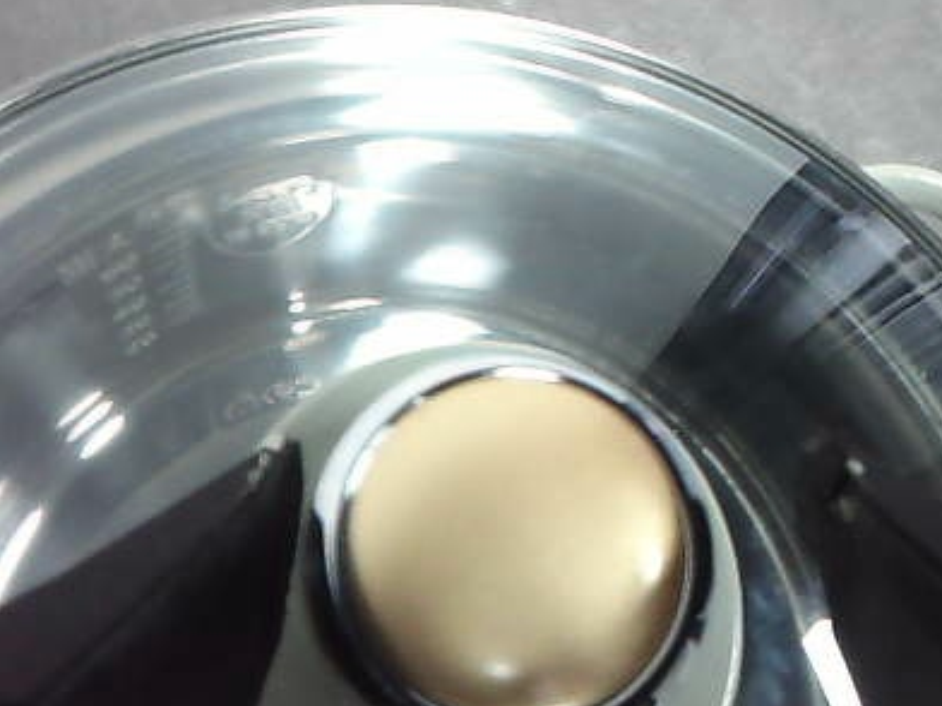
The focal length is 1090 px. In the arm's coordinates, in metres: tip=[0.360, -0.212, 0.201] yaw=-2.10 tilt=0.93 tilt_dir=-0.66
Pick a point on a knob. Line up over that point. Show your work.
Knob: pixel (515, 551)
Going straight down, the gripper lands at: (553, 471)
Gap right in the image ≈ -0.005 m
Gap up in the image ≈ -0.012 m
Image right, in the arm's axes = (cos(yaw), sin(yaw)) = (cos(-2.10), sin(-2.10)) = (-0.505, -0.863)
Image up, in the arm's axes = (-sin(yaw), cos(yaw)) = (0.863, -0.505)
Move = gap right × image right + gap up × image up = -0.005 × (-0.505, -0.863) + (-0.012) × (0.863, -0.505) = (-0.008, 0.010) m
New position = tip + move = (0.360, -0.212) + (-0.008, 0.010) = (0.352, -0.202) m
Length of the move = √((-0.008)² + 0.010²) = 0.013 m
Already lined up (within 0.02 m)? 0.013 < 0.02, so yes
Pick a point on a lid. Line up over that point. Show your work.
Lid: pixel (248, 253)
Going straight down, the gripper lands at: (553, 471)
Gap right in the image ≈ -0.051 m
Gap up in the image ≈ 0.071 m
Image right, in the arm's axes = (cos(yaw), sin(yaw)) = (cos(-2.10), sin(-2.10)) = (-0.505, -0.863)
Image up, in the arm's axes = (-sin(yaw), cos(yaw)) = (0.863, -0.505)
Move = gap right × image right + gap up × image up = -0.051 × (-0.505, -0.863) + 0.071 × (0.863, -0.505) = (0.087, 0.008) m
New position = tip + move = (0.360, -0.212) + (0.087, 0.008) = (0.447, -0.204) m
Length of the move = √(0.087² + 0.008²) = 0.087 m
Already lined up (within 0.02 m)? 0.087 ≥ 0.02, so no
